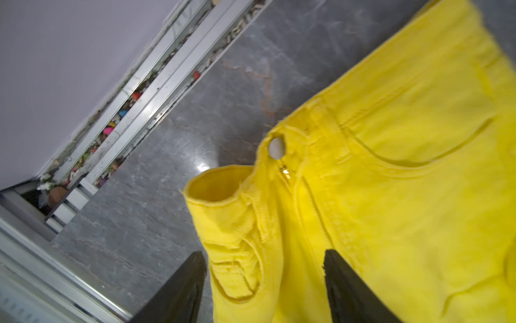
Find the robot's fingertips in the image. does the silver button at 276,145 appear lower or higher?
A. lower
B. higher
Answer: B
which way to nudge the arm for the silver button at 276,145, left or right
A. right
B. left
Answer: A
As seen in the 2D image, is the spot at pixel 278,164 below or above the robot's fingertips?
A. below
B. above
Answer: B
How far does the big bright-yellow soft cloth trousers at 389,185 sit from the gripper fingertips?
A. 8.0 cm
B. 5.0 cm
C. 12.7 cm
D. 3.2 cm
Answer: C
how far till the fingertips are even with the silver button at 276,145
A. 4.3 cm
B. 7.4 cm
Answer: B
